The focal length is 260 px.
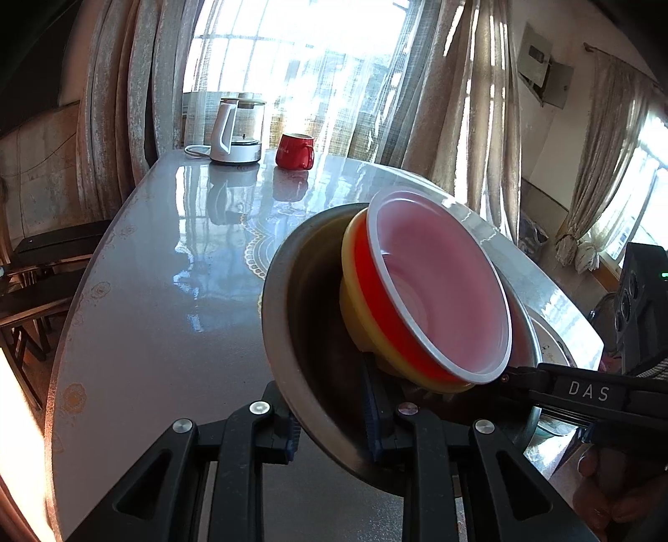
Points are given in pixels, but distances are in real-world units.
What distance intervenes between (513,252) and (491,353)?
2.073 feet

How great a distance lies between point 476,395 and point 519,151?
1588 mm

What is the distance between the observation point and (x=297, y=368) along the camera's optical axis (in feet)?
0.27

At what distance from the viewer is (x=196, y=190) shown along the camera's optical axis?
38.4cm

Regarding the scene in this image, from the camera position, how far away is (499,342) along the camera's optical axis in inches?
4.63

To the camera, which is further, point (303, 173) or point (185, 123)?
point (185, 123)

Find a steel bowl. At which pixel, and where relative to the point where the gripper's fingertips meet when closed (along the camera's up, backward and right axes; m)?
(317, 292), offset (0.034, 0.007, -0.006)

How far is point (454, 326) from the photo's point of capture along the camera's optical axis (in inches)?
5.93

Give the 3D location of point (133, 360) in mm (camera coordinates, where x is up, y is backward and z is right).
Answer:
(-54, -150, -155)

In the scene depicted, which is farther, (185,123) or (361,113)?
(361,113)

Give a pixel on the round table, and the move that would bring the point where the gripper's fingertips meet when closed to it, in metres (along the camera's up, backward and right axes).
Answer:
(167, 292), offset (0.033, -0.078, -0.157)

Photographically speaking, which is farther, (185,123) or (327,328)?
(185,123)

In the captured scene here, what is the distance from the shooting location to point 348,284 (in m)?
0.10

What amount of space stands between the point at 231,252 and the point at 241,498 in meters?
0.27

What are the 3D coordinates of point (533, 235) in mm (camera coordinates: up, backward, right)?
(482, -1686, 1757)

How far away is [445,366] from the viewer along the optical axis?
8.5cm

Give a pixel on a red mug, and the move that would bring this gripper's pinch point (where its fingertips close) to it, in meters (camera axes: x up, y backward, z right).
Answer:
[294, 151], offset (0.357, -0.397, -0.085)

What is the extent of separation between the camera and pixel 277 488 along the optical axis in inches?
4.69

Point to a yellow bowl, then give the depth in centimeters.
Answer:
[349, 259], 10.3 centimeters

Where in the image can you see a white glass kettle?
(238, 134)

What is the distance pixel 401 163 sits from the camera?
1.10 m
